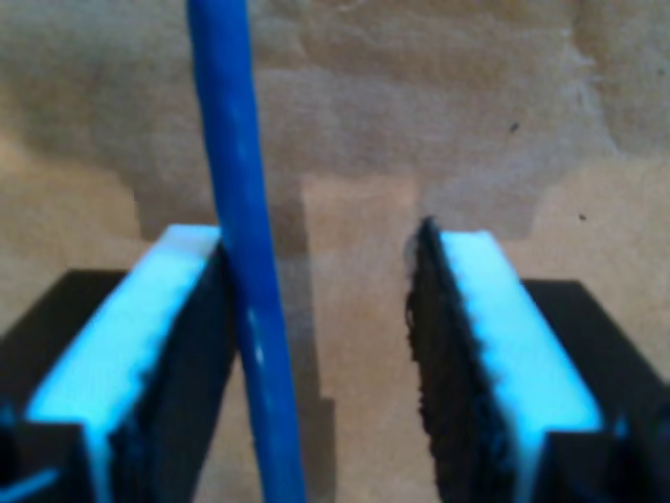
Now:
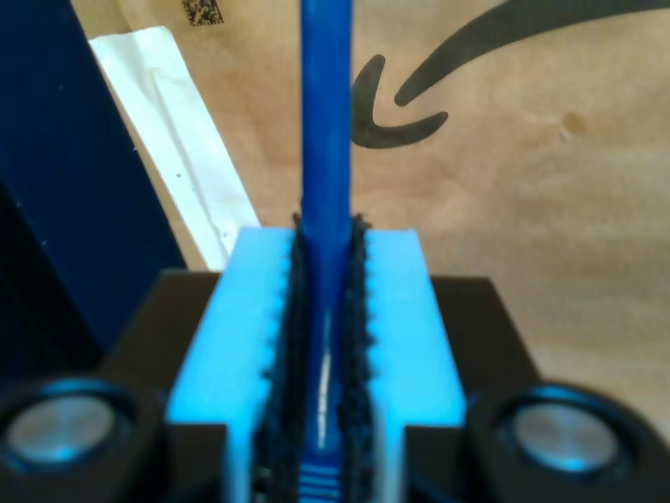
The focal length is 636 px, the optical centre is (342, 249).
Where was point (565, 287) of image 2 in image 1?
out of view
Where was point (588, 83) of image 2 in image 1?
out of view
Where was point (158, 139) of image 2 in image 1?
out of view
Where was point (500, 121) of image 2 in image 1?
out of view
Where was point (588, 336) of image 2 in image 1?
out of view
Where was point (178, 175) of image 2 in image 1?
out of view
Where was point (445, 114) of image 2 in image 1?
out of view
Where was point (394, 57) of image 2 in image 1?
out of view
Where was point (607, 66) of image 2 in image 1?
out of view
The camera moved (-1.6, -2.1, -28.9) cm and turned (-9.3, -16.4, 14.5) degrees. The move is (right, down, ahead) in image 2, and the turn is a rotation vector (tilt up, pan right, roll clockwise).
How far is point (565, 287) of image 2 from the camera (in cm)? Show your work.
In image 1: out of view, so can't triangulate
Depth by eye ~ 37.8 cm
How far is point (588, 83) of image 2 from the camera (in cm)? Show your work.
In image 1: out of view, so can't triangulate
Depth by eye ~ 30.4 cm
